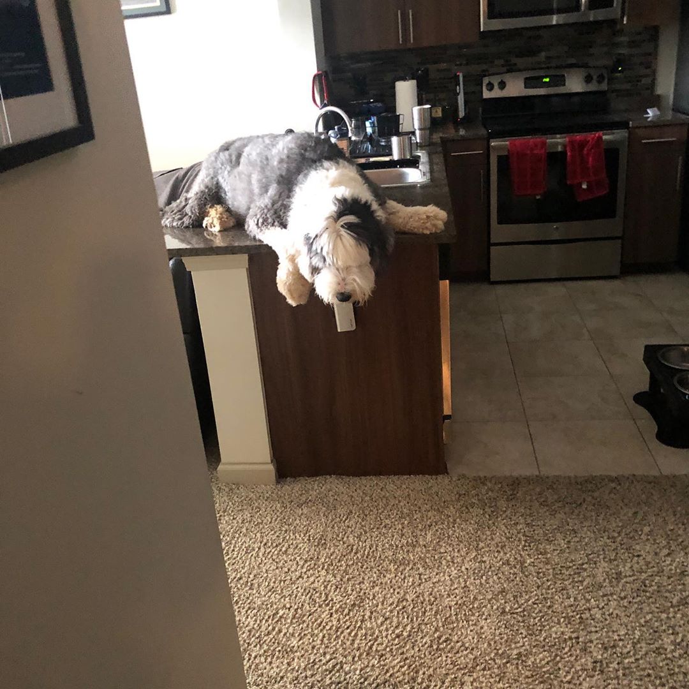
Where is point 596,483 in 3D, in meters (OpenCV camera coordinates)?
(0.83, 0.45, 2.30)

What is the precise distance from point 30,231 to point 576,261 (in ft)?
12.5

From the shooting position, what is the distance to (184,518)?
1.06 metres

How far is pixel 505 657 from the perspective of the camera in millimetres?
1676

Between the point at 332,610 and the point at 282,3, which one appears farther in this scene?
the point at 282,3

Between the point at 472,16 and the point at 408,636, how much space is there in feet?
11.1

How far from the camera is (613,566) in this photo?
193cm

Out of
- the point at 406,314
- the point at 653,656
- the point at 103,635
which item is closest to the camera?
the point at 103,635

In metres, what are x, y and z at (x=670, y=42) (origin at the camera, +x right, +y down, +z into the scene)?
(1.93, -1.79, 4.14)

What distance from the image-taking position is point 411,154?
3273 millimetres

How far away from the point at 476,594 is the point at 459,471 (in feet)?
2.00

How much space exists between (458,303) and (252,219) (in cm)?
207

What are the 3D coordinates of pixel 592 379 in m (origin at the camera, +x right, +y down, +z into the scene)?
(1.06, 0.15, 2.99)

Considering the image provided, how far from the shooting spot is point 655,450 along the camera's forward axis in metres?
2.47

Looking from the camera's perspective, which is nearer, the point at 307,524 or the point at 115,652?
the point at 115,652

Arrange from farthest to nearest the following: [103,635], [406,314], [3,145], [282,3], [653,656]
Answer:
1. [282,3]
2. [406,314]
3. [653,656]
4. [103,635]
5. [3,145]

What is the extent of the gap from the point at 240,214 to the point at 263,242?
0.79ft

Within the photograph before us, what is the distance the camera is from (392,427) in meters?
2.33

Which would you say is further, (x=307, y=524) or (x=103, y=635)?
(x=307, y=524)

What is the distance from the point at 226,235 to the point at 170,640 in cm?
142

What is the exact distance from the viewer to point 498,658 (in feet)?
5.49

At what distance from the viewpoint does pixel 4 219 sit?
2.21ft

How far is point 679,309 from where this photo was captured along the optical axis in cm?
363
